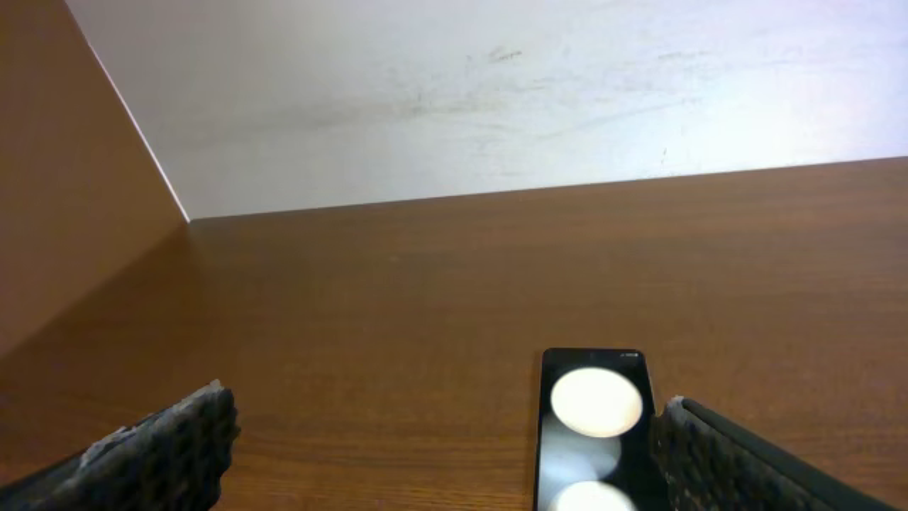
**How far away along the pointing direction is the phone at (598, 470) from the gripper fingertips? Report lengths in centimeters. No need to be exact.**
11 cm

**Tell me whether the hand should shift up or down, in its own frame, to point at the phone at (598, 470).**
down

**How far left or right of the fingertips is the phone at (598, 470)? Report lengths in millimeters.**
81 mm right

